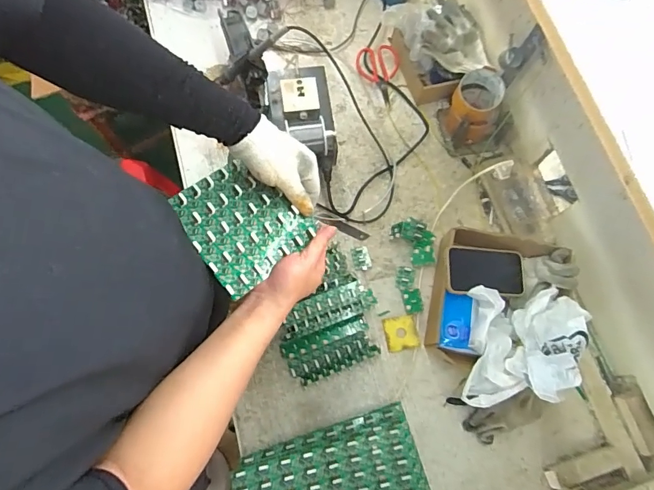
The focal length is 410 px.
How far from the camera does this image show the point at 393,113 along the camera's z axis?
81.2cm

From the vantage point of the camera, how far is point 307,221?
512mm

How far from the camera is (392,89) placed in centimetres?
82.4

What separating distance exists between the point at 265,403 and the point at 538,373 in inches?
15.81

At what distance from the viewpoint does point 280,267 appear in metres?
0.483

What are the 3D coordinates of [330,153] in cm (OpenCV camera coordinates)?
(0.6, -16.0, 71.7)

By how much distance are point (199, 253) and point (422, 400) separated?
436 mm

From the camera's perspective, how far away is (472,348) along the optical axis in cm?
63.7

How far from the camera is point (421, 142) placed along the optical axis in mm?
796

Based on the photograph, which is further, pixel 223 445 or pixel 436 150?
pixel 223 445

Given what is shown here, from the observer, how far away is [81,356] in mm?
268

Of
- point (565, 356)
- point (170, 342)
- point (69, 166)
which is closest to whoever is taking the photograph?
point (69, 166)

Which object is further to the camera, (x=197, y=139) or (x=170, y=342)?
(x=197, y=139)

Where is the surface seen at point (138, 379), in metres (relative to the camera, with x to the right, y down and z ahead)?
(-0.165, 0.118, 0.361)

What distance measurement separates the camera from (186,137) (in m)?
0.761

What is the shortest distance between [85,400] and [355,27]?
32.82 inches

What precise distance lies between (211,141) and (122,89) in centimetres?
36.3

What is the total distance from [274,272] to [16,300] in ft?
0.901

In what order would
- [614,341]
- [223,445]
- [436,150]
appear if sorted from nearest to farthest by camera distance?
[614,341] → [436,150] → [223,445]

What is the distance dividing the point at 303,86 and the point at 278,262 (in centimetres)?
38.3

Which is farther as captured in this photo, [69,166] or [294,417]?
[294,417]

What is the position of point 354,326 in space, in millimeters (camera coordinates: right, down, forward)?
(45, 135, 688)

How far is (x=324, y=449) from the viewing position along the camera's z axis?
0.555 meters
